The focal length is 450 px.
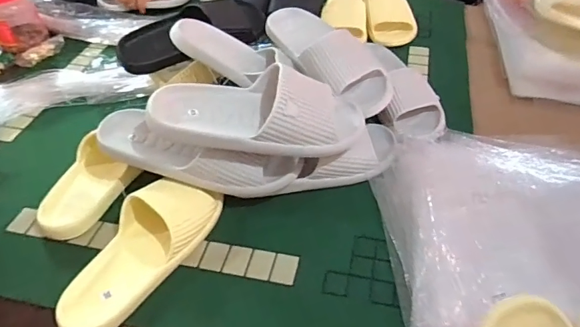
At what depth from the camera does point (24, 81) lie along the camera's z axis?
0.797 m

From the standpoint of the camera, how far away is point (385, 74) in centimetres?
66.9

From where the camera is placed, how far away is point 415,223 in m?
0.571

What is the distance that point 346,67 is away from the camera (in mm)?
666

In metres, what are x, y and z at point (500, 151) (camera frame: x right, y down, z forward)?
(0.316, -0.018, 0.646)

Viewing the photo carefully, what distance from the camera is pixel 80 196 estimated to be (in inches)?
24.88

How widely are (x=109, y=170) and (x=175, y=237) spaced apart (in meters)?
0.186

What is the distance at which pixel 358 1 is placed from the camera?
0.930 metres

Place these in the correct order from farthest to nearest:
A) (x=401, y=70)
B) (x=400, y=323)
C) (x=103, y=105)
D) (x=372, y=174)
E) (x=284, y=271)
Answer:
(x=103, y=105)
(x=401, y=70)
(x=372, y=174)
(x=284, y=271)
(x=400, y=323)

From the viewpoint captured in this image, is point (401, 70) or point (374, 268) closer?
point (374, 268)

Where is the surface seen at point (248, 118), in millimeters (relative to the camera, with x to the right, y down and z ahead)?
(-53, -60, 588)

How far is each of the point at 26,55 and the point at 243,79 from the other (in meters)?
0.467

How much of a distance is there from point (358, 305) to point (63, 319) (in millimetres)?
326

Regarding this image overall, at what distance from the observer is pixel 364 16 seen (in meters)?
0.877

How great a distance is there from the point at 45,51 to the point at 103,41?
0.105 meters

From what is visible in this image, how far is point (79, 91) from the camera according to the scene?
799 millimetres

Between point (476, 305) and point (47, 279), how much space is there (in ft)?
1.624

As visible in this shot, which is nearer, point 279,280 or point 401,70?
point 279,280

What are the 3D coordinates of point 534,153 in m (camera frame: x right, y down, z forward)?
(0.370, -0.015, 0.648)

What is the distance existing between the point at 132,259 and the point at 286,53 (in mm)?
380

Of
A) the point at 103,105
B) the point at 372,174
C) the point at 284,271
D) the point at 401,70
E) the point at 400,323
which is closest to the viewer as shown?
the point at 400,323

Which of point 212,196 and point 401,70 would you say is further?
point 401,70

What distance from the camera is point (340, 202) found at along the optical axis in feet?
2.019
